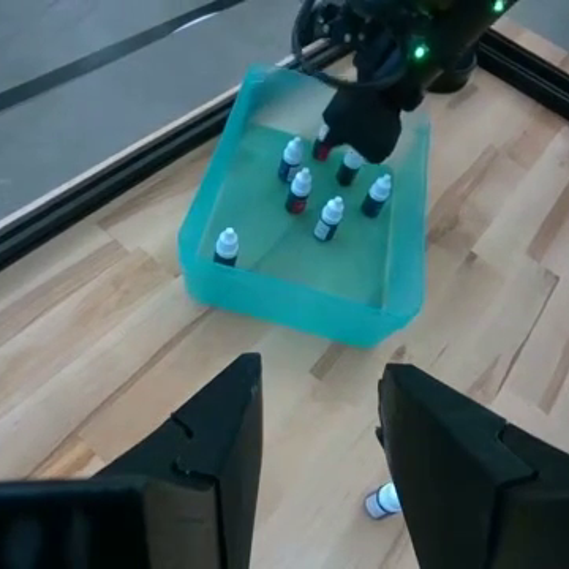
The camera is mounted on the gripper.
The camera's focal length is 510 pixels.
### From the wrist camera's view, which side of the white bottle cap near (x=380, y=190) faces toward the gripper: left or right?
Left

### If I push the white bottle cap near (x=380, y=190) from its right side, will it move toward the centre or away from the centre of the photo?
Toward the centre

